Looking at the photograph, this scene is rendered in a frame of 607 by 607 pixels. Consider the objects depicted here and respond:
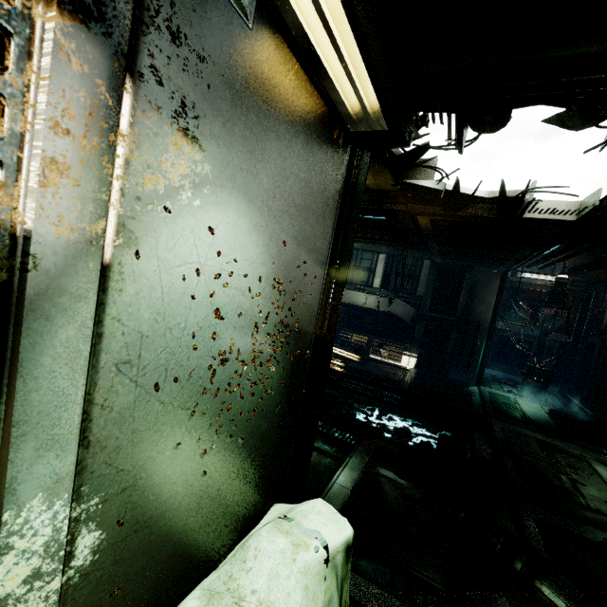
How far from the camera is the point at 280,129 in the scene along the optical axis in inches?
55.9

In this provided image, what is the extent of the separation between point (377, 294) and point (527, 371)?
20.9 feet

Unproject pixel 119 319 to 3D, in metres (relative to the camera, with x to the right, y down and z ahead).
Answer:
(-0.56, 0.05, 0.92)

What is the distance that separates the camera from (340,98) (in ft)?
5.78

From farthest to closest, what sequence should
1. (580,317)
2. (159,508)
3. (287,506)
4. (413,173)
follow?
(580,317) > (413,173) > (287,506) > (159,508)

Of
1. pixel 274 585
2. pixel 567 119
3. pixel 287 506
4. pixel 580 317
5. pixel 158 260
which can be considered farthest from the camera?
pixel 580 317

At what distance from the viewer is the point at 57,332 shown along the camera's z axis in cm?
75

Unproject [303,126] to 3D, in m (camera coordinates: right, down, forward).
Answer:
(0.00, -0.92, 1.58)

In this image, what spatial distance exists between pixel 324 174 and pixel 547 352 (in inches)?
617

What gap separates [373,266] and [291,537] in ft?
40.3

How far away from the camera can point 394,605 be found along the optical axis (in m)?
2.10

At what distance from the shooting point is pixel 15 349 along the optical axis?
70 centimetres

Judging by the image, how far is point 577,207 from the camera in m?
4.31

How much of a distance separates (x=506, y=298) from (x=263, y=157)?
15.7 metres

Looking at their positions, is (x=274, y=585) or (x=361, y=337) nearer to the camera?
(x=274, y=585)

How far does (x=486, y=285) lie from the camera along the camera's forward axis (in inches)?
438

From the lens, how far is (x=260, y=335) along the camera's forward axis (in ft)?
5.35

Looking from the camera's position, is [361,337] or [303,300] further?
[361,337]

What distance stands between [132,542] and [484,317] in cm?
1238

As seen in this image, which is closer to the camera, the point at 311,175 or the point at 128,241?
the point at 128,241

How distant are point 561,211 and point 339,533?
509 centimetres

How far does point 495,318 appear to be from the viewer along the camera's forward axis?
36.1 feet

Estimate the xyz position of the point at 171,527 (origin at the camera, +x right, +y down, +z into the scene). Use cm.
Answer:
(-57, 97, 132)
